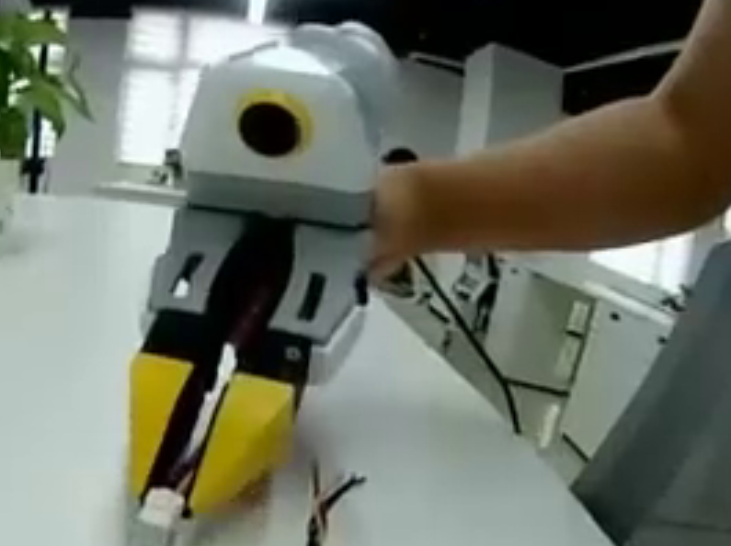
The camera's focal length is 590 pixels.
Figure out whether the spot at 271,26 or the spot at 15,310 is nearer the camera.
the spot at 15,310
please estimate depth for the spot at 506,268
No need to be exact.
around 3.8 metres
Where along the depth axis is the spot at 318,401, counting from the camera? No need to be exact.
around 0.3 metres
how much behind the spot at 39,456 is the spot at 533,290
No need to be exact.
around 3.4 metres
How far does the camera sit from the spot at 119,81? No need to be exact.
around 5.1 metres
Find the distance between the spot at 318,401 and the spot at 533,290. No need to be exact.
around 3.4 metres
